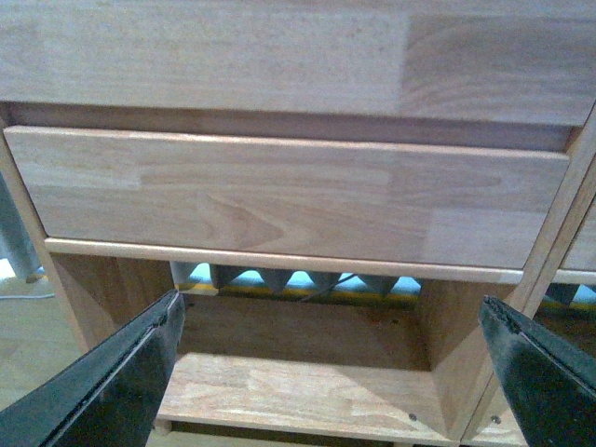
The drawer length?
(A) 321 mm
(B) 1540 mm
(C) 541 mm
(D) 913 mm
(C)

How far back from the lens is the drawer?
(A) 682 mm
(B) 1224 mm
(C) 379 mm
(C)

